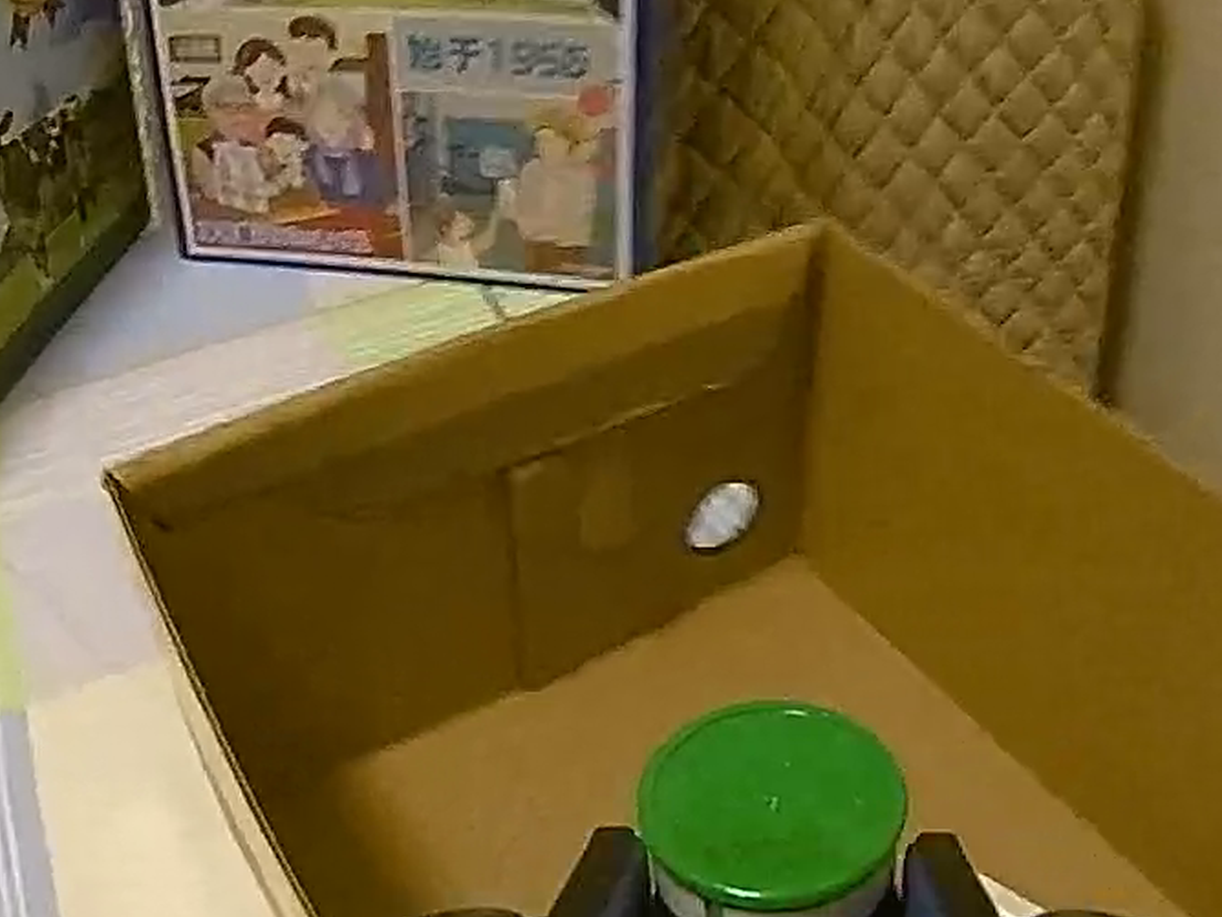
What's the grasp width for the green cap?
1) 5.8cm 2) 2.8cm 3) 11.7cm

2) 2.8cm

